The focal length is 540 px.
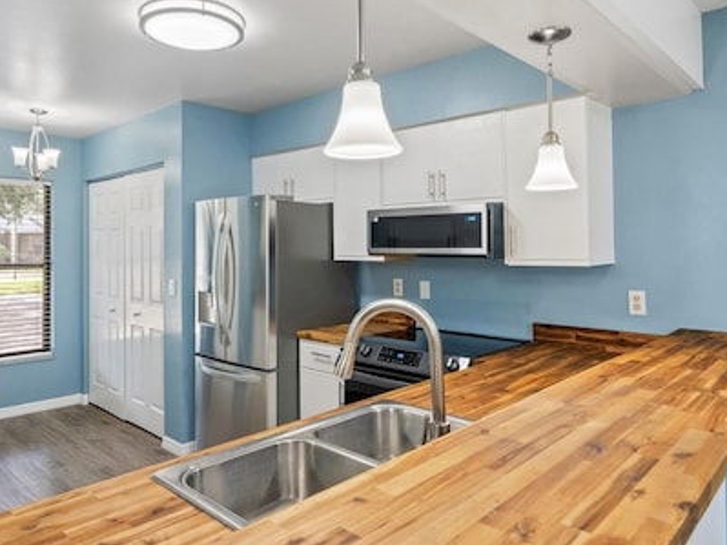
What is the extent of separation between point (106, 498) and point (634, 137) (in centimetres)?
263

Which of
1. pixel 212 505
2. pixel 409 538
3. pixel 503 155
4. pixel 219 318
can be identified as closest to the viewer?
pixel 409 538

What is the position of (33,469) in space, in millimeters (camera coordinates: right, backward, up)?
(-2207, -3499, -1314)

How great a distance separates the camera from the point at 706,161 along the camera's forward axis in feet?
8.09

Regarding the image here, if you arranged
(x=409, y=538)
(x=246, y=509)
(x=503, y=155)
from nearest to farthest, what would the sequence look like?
1. (x=409, y=538)
2. (x=246, y=509)
3. (x=503, y=155)

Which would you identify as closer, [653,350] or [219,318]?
[653,350]

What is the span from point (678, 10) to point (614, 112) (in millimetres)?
558

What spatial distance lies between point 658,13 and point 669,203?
0.90 metres

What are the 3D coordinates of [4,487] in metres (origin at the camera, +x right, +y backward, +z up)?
(-2.23, -3.24, -1.33)

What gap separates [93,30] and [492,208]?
2.13 meters

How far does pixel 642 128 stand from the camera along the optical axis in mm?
2614

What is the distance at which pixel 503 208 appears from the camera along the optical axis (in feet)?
9.03

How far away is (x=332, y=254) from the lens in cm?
363

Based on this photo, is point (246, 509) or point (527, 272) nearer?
point (246, 509)

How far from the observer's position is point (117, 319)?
460 centimetres

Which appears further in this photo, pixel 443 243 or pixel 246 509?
pixel 443 243

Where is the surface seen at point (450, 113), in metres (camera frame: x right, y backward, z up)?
(0.48, -3.02, 0.88)

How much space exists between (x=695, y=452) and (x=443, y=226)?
1.82 meters

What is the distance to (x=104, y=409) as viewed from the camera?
4760 millimetres

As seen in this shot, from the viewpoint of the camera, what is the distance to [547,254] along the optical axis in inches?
103

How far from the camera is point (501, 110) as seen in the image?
2.78 meters

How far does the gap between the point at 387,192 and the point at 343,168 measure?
0.41 meters

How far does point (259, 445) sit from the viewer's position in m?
1.41
